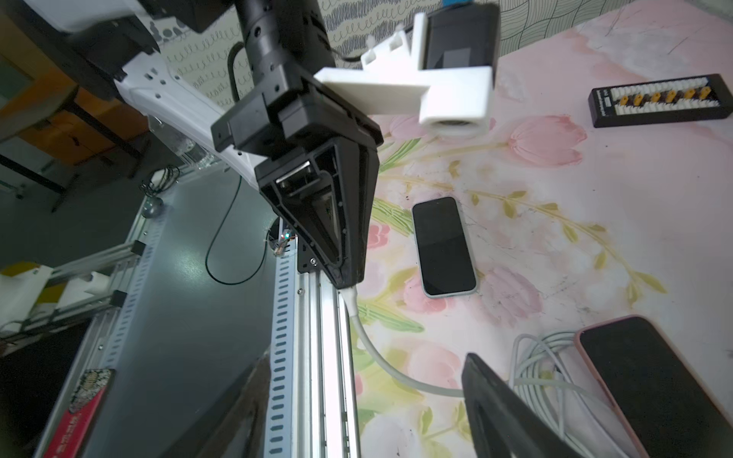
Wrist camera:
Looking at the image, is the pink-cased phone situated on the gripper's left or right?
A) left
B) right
B)
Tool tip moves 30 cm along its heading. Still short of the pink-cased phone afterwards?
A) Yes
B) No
B)
